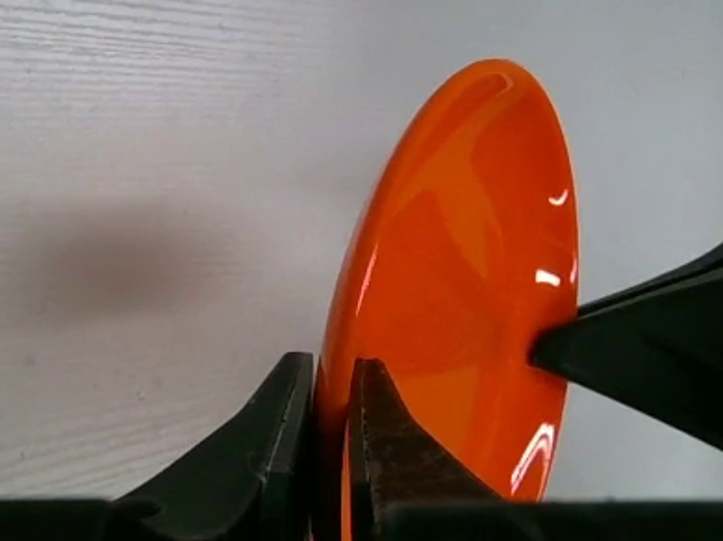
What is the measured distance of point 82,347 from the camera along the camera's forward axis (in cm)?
26.5

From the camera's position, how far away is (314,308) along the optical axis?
330 mm

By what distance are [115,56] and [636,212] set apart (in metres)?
0.36

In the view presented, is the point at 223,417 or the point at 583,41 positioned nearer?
the point at 223,417

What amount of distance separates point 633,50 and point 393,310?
0.37 meters

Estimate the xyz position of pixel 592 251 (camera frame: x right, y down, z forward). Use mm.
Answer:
(147, -12, 462)

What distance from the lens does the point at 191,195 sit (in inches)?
11.31

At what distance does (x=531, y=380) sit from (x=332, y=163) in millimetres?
143

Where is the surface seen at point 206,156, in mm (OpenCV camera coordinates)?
(-61, -45, 289)

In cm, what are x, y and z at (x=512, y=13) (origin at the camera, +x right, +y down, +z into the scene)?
(8.2, -13.9, 39.6)

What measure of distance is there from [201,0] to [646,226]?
34.8 centimetres

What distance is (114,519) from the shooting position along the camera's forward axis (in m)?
0.04

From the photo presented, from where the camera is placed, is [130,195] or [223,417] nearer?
[130,195]

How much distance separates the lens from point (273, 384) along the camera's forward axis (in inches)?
4.86

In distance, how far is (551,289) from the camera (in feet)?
0.76

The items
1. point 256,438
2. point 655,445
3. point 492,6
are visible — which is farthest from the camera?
point 655,445

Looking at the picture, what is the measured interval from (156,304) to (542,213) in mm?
152

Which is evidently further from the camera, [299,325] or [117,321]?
[299,325]

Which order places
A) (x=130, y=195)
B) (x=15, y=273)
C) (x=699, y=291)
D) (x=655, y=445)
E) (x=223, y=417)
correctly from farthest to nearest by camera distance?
1. (x=655, y=445)
2. (x=223, y=417)
3. (x=130, y=195)
4. (x=15, y=273)
5. (x=699, y=291)

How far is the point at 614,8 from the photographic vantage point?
1.494 feet

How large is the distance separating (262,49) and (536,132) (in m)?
0.15

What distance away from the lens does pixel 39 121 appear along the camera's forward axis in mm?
249

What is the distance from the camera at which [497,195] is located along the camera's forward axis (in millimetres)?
202
